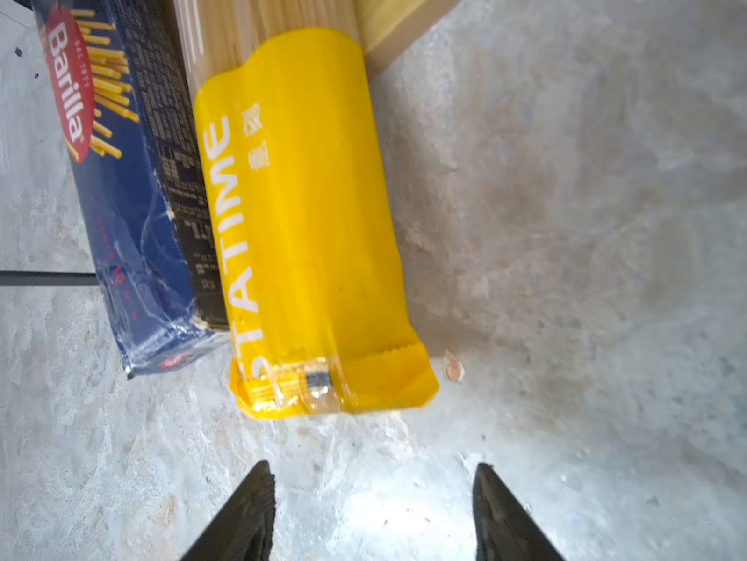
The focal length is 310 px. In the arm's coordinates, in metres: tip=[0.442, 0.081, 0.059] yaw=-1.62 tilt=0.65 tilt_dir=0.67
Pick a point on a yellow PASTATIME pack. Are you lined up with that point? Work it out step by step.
Yellow PASTATIME pack: at (306, 217)
Going straight down, the gripper lands at: (428, 426)
Error right in the image ≈ -0.029 m
Error up in the image ≈ 0.076 m
Image right, in the arm's axes = (cos(yaw), sin(yaw)) = (cos(-1.62), sin(-1.62)) = (-0.049, -0.999)
Image up, in the arm's axes = (-sin(yaw), cos(yaw)) = (0.999, -0.049)
Move = error right × image right + error up × image up = -0.029 × (-0.049, -0.999) + 0.076 × (0.999, -0.049) = (0.077, 0.025) m
New position = tip + move = (0.442, 0.081) + (0.077, 0.025) = (0.519, 0.106) m
Length of the move = √(0.077² + 0.025²) = 0.081 m
Lined up (within 0.02 m)? 0.081 ≥ 0.02, so no
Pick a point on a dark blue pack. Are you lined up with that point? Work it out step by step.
Dark blue pack: at (131, 194)
Going straight down, the gripper lands at: (428, 426)
Error right in the image ≈ -0.117 m
Error up in the image ≈ 0.091 m
Image right, in the arm's axes = (cos(yaw), sin(yaw)) = (cos(-1.62), sin(-1.62)) = (-0.049, -0.999)
Image up, in the arm's axes = (-sin(yaw), cos(yaw)) = (0.999, -0.049)
Move = error right × image right + error up × image up = -0.117 × (-0.049, -0.999) + 0.091 × (0.999, -0.049) = (0.097, 0.112) m
New position = tip + move = (0.442, 0.081) + (0.097, 0.112) = (0.539, 0.193) m
Length of the move = √(0.097² + 0.112²) = 0.148 m
Lined up (within 0.02 m)? 0.148 ≥ 0.02, so no
